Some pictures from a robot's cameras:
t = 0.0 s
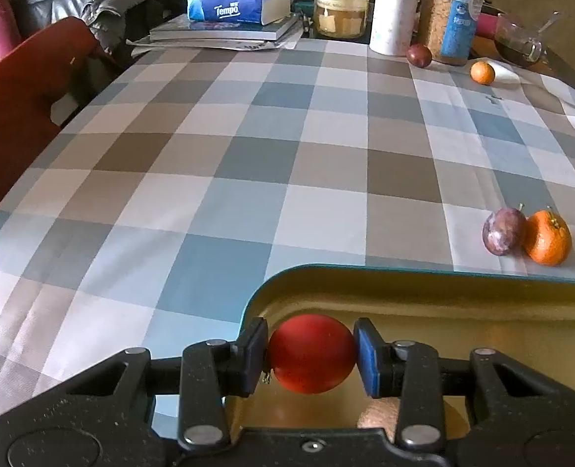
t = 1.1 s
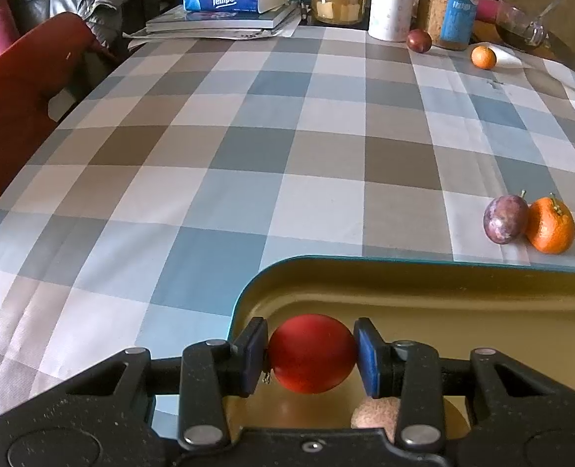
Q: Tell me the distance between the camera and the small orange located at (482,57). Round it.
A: Somewhere near 42 cm.
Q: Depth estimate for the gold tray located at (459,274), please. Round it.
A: About 19 cm.
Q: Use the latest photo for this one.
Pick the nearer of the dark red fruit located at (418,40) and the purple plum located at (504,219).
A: The purple plum, by the look of it.
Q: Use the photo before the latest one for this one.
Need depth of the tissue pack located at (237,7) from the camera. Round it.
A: It's about 53 cm away.
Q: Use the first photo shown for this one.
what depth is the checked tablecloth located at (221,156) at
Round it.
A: I'd say 32 cm.
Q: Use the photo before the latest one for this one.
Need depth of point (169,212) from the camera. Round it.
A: Maybe 27 cm.
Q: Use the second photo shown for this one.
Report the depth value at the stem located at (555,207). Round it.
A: Maybe 21 cm.
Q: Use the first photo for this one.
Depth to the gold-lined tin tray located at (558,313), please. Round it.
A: It's 20 cm away.
